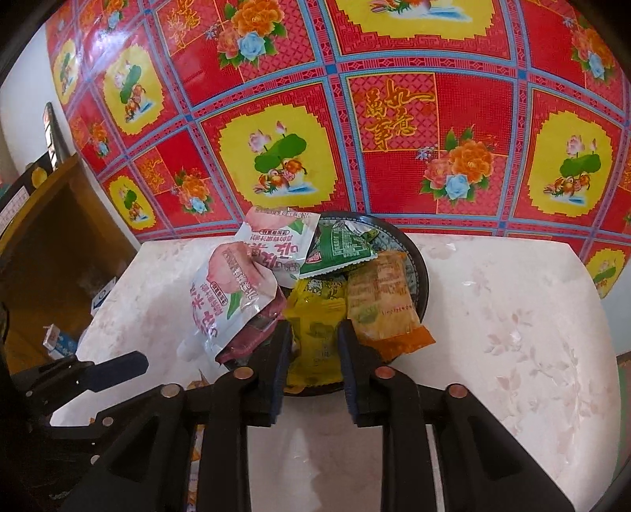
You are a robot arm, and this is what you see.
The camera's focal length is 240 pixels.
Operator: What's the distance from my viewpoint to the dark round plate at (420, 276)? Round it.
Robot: 16 centimeters.
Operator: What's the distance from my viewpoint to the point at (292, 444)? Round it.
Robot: 12 centimeters.
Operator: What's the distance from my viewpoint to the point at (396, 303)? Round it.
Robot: 13 centimeters.
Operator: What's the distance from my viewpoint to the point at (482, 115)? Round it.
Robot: 12 centimeters.
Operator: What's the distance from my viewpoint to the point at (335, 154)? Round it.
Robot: 19 centimeters.
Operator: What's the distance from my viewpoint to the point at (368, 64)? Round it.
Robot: 13 centimeters.
